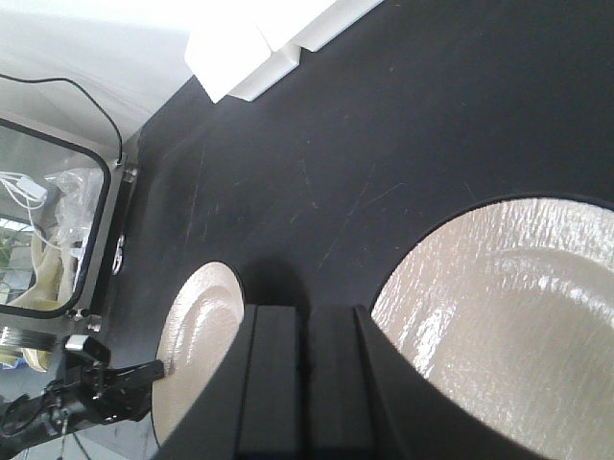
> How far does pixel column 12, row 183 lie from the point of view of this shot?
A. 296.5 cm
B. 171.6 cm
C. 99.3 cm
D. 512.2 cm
C.
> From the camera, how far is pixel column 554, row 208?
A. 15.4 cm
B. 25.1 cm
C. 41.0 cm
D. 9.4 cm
B.
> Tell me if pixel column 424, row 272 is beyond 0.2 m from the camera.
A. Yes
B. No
A.
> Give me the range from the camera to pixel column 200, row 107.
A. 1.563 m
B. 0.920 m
B.
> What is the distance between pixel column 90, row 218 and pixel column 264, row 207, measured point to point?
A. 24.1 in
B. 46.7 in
A.
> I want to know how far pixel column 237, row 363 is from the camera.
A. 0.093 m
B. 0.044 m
A.
